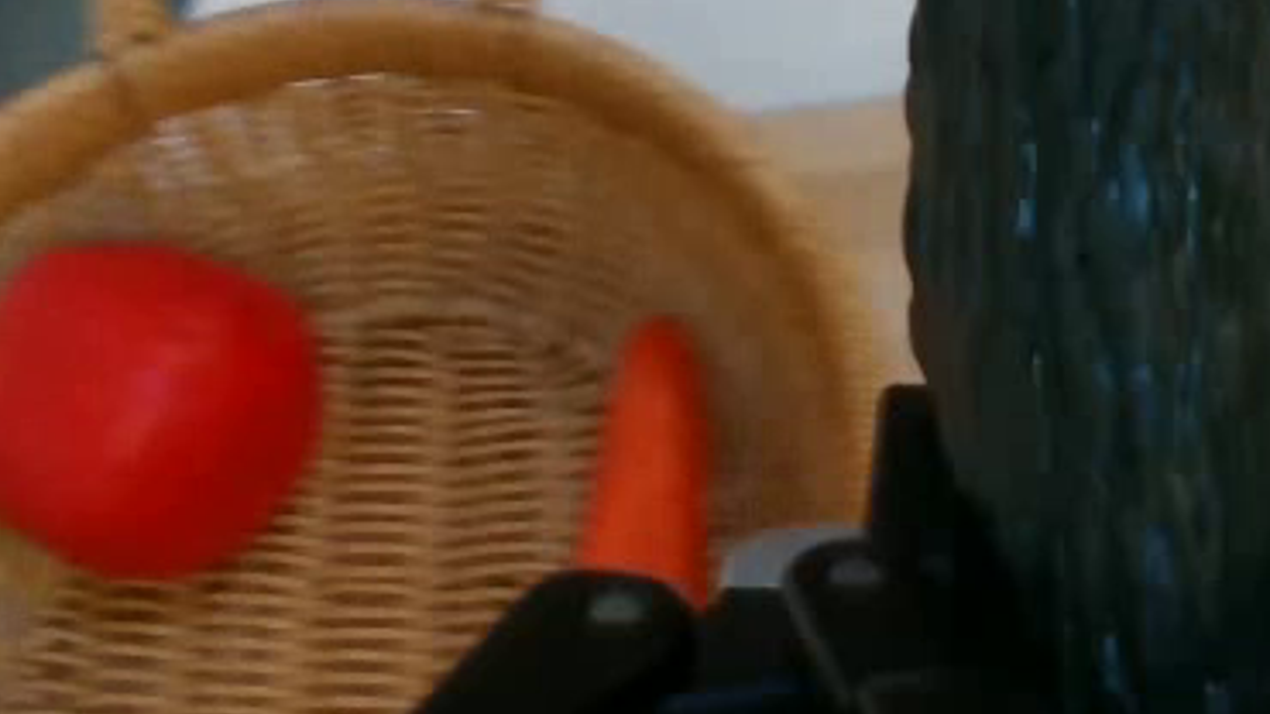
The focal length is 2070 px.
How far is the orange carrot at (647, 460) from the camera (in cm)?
45.4
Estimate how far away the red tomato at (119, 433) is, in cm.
44.6
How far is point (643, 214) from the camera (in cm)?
48.3
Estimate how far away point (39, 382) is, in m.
0.445
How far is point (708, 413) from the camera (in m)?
0.469
